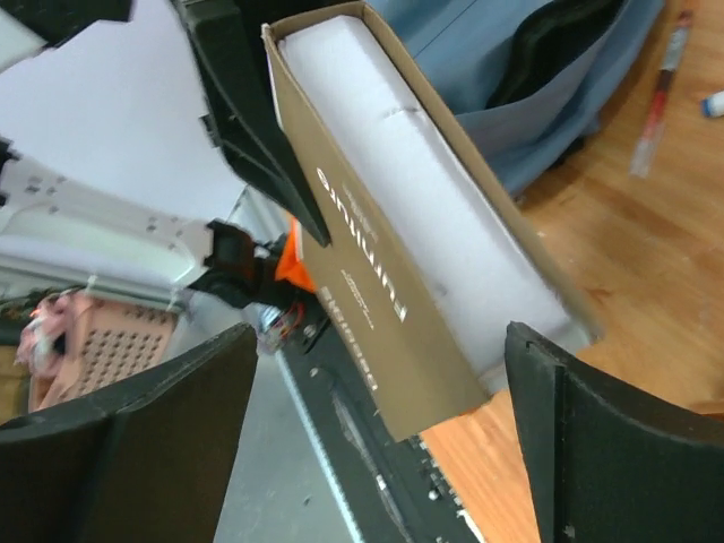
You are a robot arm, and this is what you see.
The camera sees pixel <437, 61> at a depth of 0.439m.
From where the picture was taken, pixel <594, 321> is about 0.141m away.
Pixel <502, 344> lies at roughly 0.147m from the camera.
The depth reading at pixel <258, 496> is 0.625m.
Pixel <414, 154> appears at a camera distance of 0.166m.
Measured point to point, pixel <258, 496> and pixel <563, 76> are 0.582m apart.
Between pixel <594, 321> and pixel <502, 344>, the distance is 0.028m.
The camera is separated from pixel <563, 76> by 0.316m.
